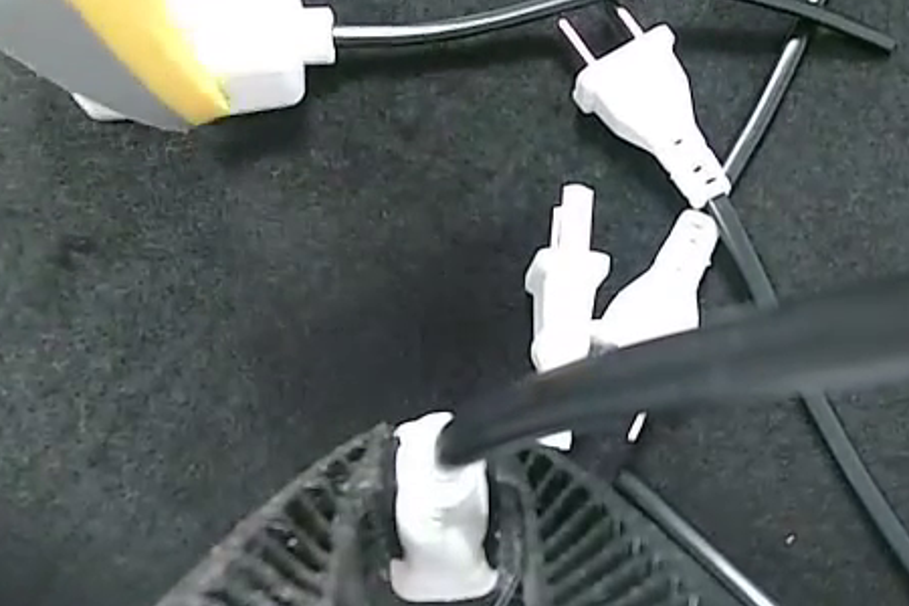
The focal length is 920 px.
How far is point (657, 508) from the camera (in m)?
0.187
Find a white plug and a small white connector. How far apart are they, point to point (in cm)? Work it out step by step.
White plug: at (568, 271), depth: about 18.2 cm
Small white connector: at (443, 501), depth: about 11.7 cm
Gap in the image plane: about 4.0 cm
Depth gap = 18.2 - 11.7 = 6.5 cm
Distance = sqrt(gap in the image plane^2 + depth gap^2) = sqrt(4.0^2 + 6.5^2) = 7.6 cm
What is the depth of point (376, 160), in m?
0.206
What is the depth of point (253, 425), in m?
0.194
